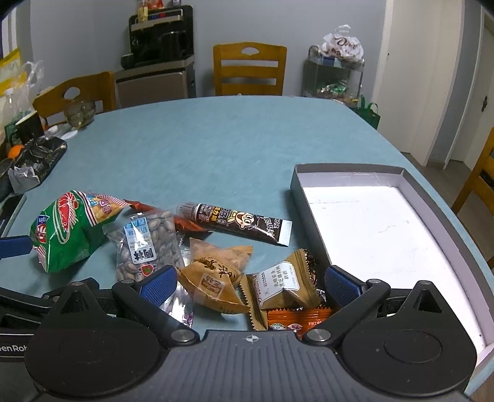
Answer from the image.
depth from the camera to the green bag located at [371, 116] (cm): 139.8
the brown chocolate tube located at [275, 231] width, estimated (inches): 1.0
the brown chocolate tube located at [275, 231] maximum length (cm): 13.4
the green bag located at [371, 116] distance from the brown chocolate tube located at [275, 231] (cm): 159.3
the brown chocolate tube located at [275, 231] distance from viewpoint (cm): 24.6
